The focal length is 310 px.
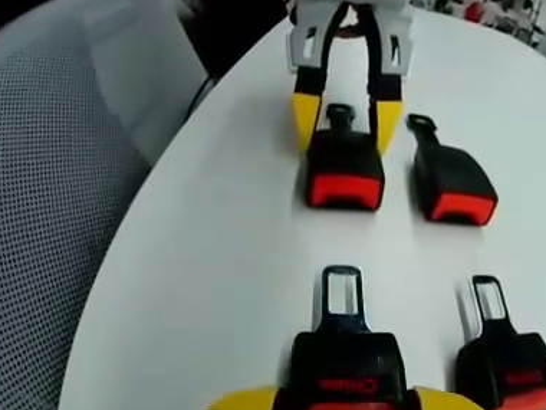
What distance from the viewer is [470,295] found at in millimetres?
154

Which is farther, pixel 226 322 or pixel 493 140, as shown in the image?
pixel 493 140

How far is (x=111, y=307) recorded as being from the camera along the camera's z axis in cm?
16.9

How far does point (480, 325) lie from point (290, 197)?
0.503 feet

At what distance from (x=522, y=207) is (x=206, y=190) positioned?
0.891ft

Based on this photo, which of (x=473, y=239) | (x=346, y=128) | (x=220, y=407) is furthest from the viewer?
(x=346, y=128)

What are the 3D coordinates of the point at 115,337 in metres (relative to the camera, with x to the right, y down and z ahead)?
(-0.099, 0.074, 0.154)

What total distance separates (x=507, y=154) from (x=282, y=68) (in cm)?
32.5

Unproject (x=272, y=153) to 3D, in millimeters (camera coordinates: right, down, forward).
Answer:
(-1, -45, 265)

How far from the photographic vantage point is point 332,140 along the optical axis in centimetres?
22.2

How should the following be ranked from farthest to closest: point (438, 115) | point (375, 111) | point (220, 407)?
point (438, 115), point (375, 111), point (220, 407)

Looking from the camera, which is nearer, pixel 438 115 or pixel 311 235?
pixel 311 235

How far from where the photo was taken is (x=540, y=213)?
197 mm

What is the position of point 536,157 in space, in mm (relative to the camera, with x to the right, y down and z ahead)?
(307, -70, 261)

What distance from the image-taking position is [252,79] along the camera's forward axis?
39.2 centimetres

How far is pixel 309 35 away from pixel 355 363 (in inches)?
8.79

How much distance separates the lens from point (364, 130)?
0.287m

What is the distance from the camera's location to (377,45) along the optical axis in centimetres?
20.9

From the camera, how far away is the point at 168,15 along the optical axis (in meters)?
0.326

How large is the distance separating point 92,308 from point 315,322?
0.145 metres

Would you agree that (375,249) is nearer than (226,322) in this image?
No

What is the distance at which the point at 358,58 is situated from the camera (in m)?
0.460

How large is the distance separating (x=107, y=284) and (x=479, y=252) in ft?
0.849
